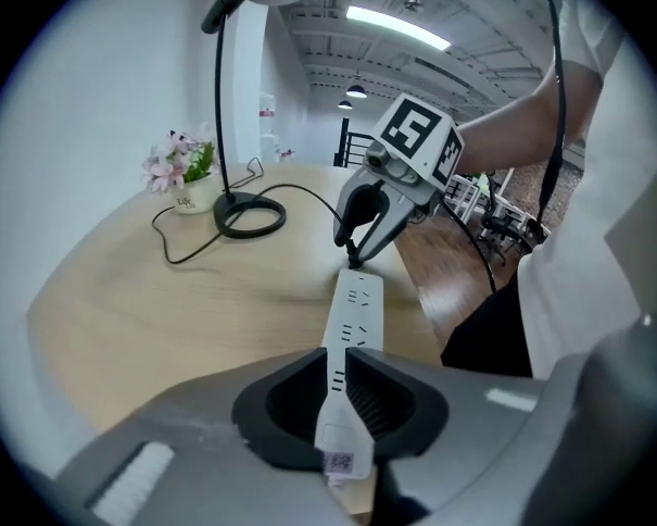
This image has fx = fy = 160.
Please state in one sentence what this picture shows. The picture shows a wide-angle view of a light wooden table where one gripper holds a white power strip while another gripper, bearing a black-and-white marker, holds a black plug at it, with a lamp stand and a pot of pink flowers nearby and a person standing at the right.
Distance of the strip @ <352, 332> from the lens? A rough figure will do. 142 mm
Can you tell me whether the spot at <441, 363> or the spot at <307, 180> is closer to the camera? the spot at <441, 363>
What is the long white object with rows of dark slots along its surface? It is a power strip.
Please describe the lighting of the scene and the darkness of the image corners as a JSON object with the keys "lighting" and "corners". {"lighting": "bright indoor lighting", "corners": "darkened"}
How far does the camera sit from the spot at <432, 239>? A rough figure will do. 1863 mm
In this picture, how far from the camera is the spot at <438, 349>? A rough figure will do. 164 mm
